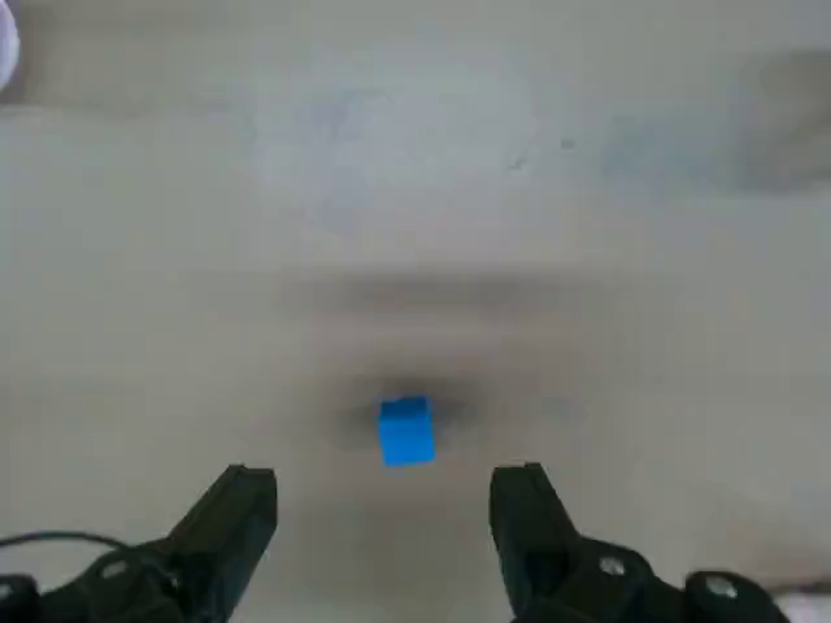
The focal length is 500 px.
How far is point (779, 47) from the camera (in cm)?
32.6
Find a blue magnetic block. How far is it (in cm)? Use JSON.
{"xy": [405, 422], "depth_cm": 33.8}
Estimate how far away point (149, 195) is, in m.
0.345
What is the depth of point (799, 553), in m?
0.404
